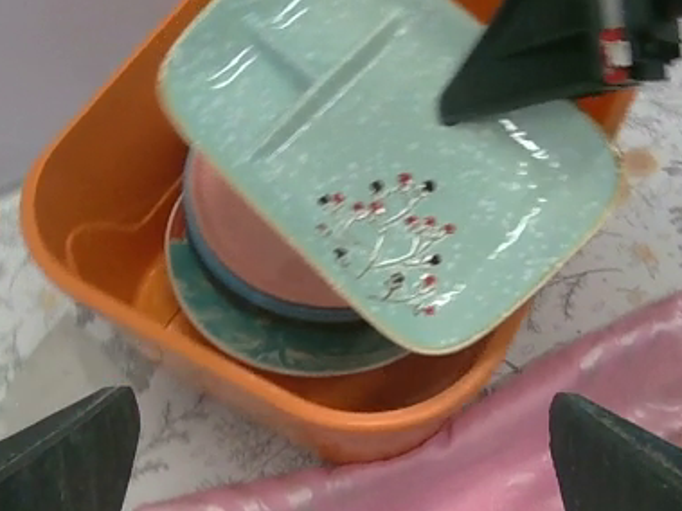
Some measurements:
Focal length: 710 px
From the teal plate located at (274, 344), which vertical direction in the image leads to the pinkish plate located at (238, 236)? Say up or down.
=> up
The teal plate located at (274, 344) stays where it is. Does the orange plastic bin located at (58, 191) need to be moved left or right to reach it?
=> right
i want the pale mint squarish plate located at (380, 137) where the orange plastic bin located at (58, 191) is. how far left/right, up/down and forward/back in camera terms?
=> left by 181 millimeters / down by 14 millimeters / forward by 61 millimeters
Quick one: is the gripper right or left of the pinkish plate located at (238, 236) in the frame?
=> right
